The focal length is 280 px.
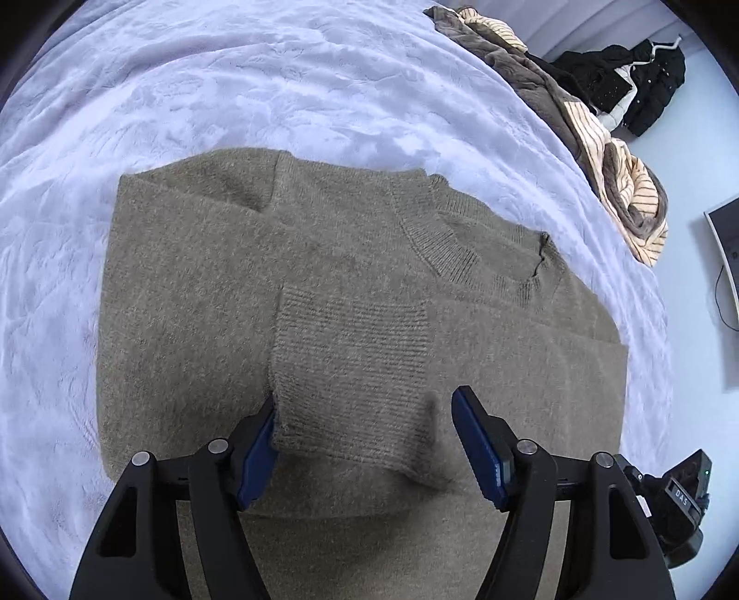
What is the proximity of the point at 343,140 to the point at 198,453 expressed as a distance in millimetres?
197

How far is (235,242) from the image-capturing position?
12.3 centimetres

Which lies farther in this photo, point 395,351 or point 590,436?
point 590,436

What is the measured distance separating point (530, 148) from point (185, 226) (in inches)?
14.49

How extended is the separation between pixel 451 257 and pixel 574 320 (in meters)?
0.15

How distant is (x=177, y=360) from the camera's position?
0.10 metres

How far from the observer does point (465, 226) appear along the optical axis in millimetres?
187

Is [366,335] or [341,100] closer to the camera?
[366,335]

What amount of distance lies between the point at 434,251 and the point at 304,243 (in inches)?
3.16

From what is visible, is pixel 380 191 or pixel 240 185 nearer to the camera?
pixel 240 185

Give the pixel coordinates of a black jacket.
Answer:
[647, 88]

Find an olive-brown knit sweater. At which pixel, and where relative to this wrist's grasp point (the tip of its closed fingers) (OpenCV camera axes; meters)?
(194, 323), offset (-0.077, -0.030, -0.021)

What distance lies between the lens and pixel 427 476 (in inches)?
5.04

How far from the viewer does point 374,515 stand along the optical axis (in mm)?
115

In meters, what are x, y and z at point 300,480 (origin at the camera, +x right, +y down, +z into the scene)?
(-0.031, 0.074, 0.109)

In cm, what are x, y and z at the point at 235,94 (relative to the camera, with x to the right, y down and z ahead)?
(-9.9, -16.1, 14.6)

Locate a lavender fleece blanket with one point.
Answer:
[231, 83]

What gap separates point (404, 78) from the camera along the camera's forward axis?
0.680ft

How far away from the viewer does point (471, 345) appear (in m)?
0.16

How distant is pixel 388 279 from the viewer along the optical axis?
6.03 inches
